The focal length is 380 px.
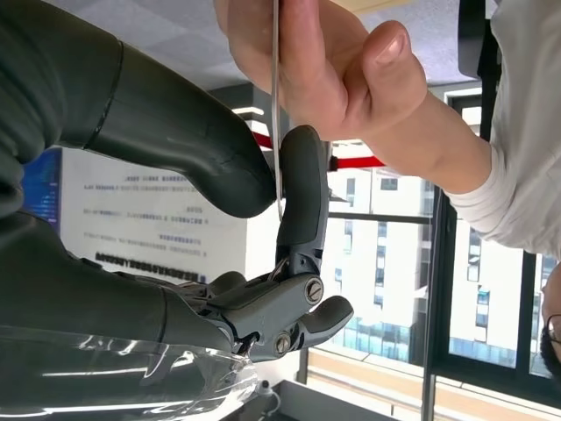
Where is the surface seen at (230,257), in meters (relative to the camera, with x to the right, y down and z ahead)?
(-0.427, 0.406, 3.268)

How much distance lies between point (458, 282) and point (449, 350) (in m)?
0.55

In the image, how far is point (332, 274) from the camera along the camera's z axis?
156.44 inches

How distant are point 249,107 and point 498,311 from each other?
2616 millimetres

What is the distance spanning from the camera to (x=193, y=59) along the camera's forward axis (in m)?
2.83

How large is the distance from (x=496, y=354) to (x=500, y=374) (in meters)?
0.14

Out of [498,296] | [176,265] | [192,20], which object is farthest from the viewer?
[176,265]

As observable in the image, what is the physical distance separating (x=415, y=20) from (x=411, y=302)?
2381 millimetres

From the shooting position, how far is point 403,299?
3514 millimetres

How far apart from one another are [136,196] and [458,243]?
122.76 inches

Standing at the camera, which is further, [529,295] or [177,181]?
[177,181]

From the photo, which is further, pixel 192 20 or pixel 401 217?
pixel 401 217

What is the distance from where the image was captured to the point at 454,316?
3032 millimetres

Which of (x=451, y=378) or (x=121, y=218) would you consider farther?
(x=121, y=218)

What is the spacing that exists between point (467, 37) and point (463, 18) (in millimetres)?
38

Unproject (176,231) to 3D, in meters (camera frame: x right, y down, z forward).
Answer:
(-0.993, 0.198, 3.625)

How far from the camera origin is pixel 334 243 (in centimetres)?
398.0

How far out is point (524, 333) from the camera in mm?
2666

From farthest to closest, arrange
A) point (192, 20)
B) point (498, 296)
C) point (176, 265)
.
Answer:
point (176, 265) → point (498, 296) → point (192, 20)

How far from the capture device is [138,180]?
3.92 meters

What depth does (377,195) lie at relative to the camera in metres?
3.78

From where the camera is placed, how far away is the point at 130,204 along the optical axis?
3992 mm

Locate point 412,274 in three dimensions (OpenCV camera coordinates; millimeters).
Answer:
(1225, 591, 3479)
